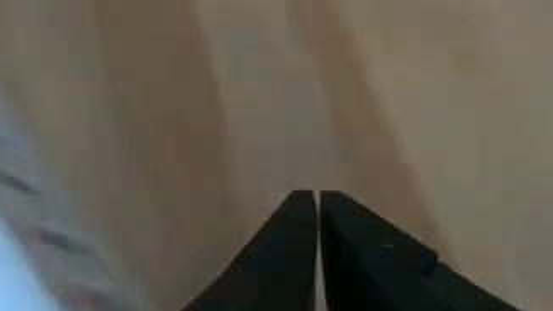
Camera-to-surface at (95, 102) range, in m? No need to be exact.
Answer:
0.16
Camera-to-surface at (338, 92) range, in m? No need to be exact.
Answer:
0.18
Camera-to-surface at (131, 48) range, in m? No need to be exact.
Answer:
0.17
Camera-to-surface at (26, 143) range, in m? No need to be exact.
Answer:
0.16
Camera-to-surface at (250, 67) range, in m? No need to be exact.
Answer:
0.17
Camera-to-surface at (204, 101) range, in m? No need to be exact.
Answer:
0.17
